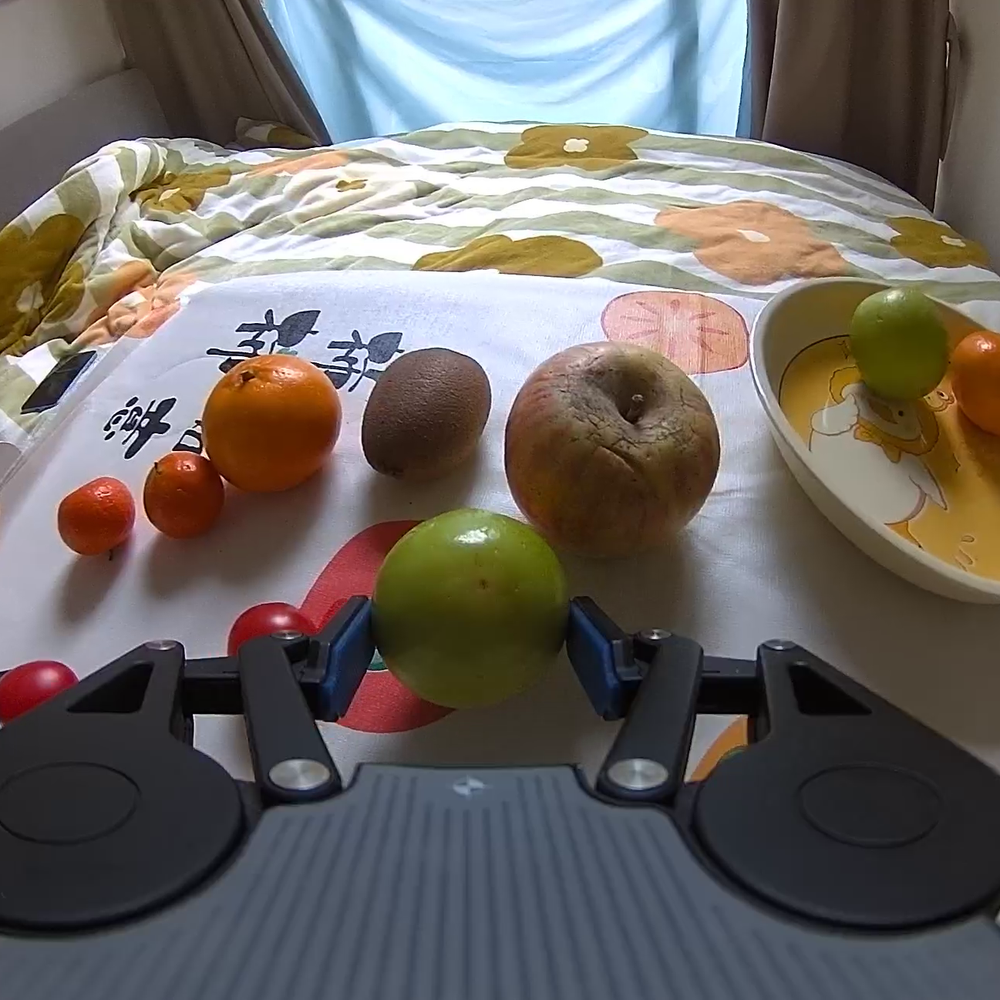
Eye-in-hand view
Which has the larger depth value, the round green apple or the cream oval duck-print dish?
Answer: cream oval duck-print dish
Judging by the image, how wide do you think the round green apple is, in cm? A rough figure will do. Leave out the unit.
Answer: 4
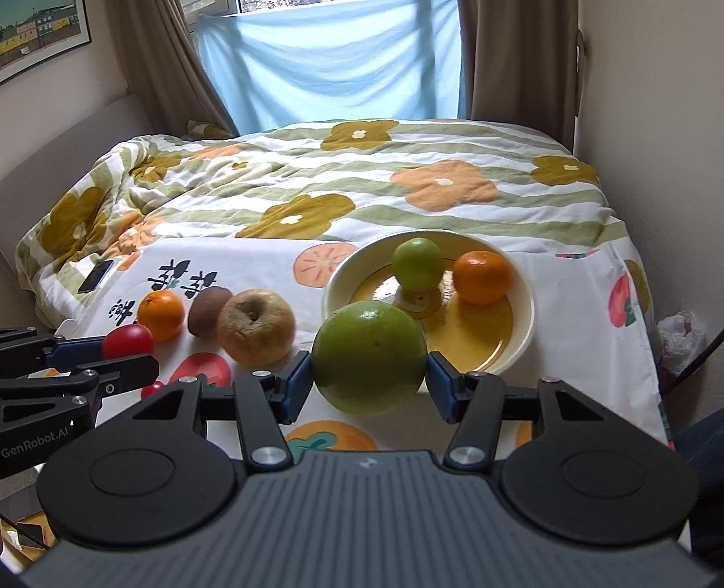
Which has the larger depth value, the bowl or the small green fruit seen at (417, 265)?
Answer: small green fruit
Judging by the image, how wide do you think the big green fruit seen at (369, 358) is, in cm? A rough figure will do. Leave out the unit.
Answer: 4
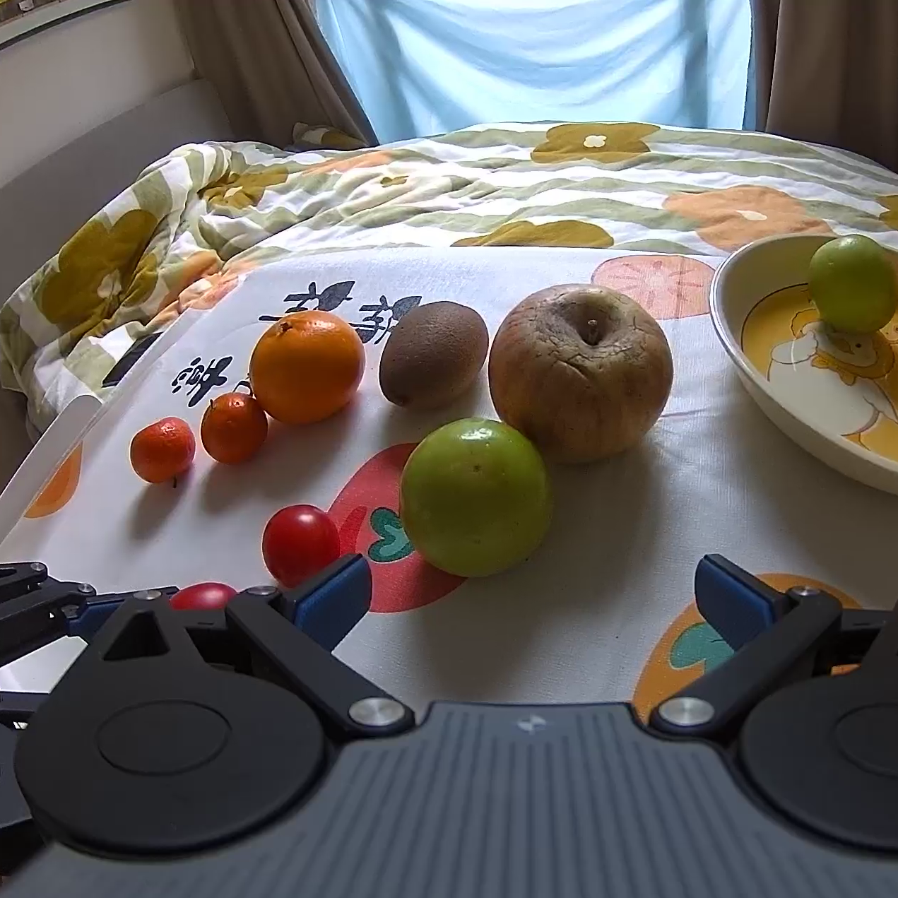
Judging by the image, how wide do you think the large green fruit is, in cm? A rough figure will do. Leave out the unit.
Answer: 5
